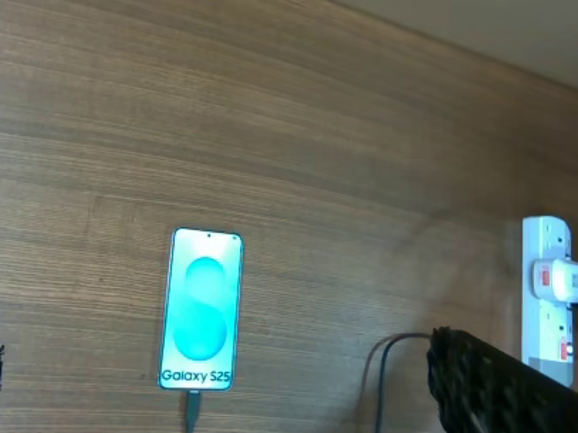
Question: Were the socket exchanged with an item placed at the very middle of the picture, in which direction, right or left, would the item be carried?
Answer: Right.

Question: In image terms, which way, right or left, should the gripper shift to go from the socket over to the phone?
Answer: Left.

